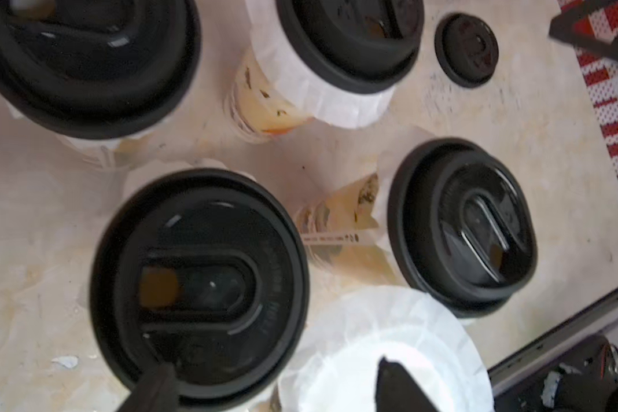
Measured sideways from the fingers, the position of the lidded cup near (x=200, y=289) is 2.8 centimetres to the left.
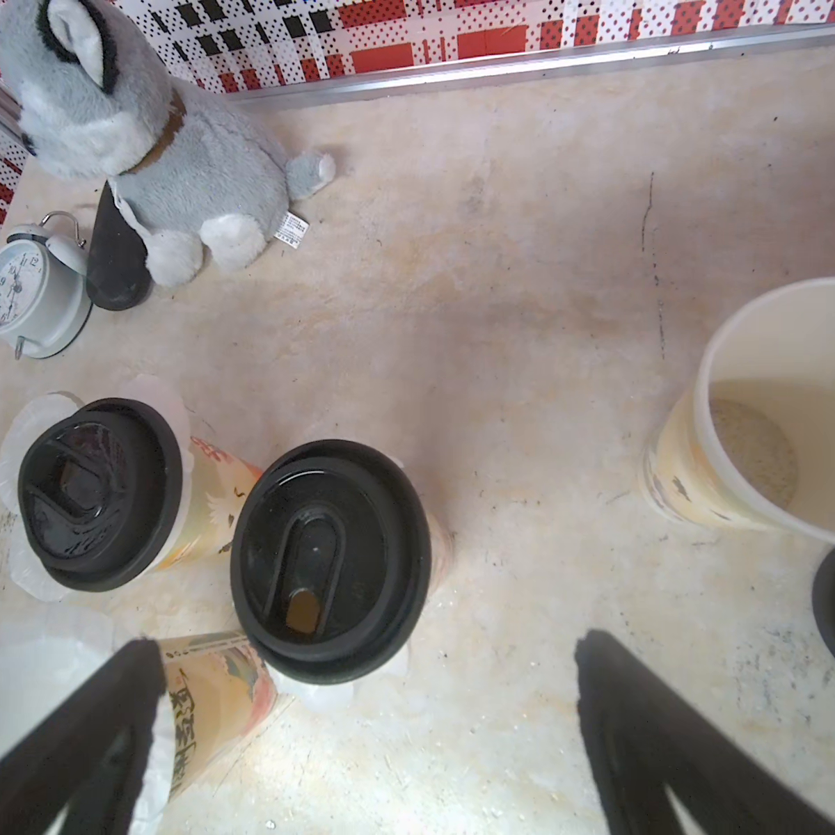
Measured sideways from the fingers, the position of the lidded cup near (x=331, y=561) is 1.3 centimetres to the left.
